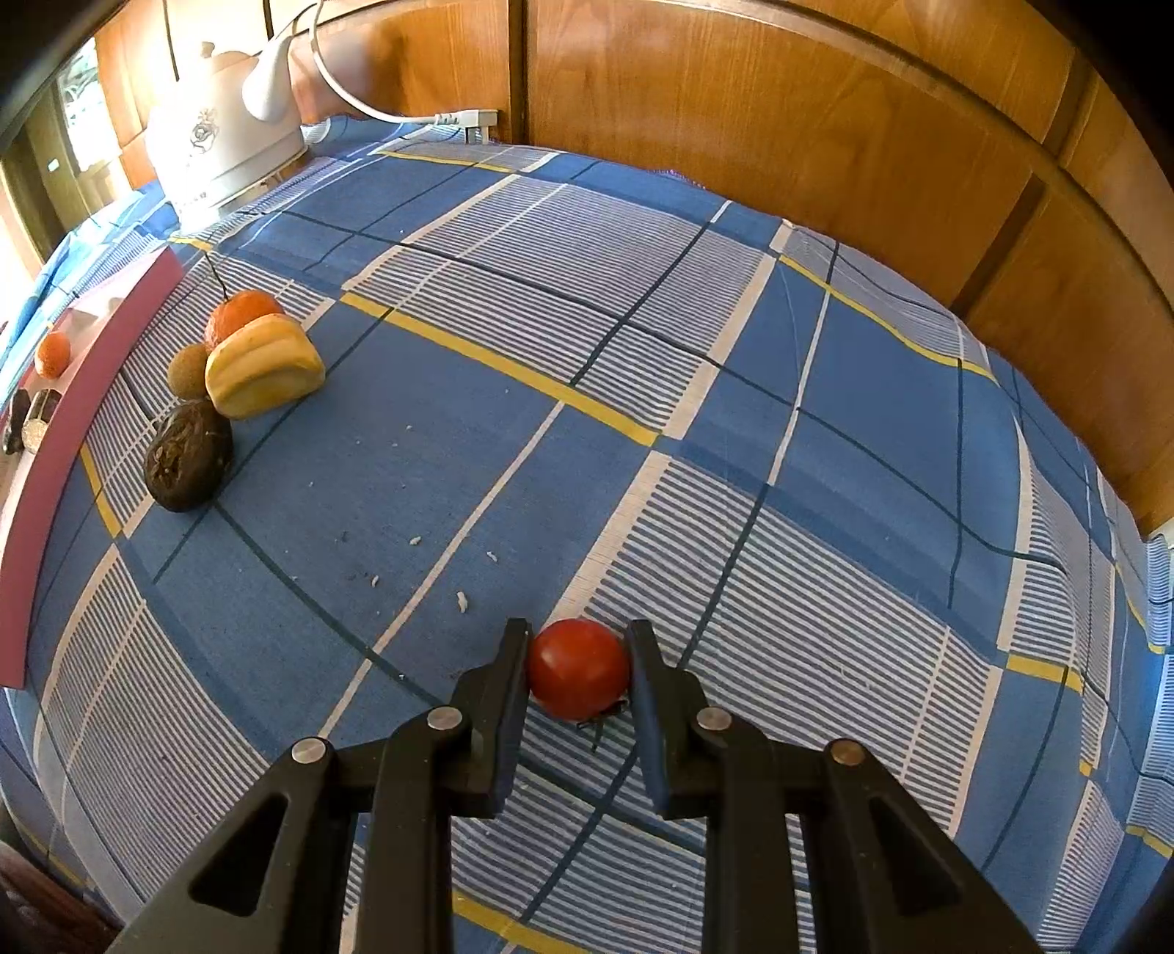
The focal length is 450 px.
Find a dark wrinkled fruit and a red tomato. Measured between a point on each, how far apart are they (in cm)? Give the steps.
Dark wrinkled fruit: at (202, 461), depth ≈ 12.0 cm
Red tomato: at (577, 664), depth ≈ 10.4 cm
Difference in the image plane ≈ 14.6 cm
Depth difference = 12.0 − 10.4 = 1.6 cm
Straight-line distance = √(difference in the image plane² + depth difference²) = √(14.6² + 1.6²) = 14.7 cm
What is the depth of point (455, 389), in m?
0.158
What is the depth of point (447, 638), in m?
0.120
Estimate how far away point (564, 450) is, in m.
0.148
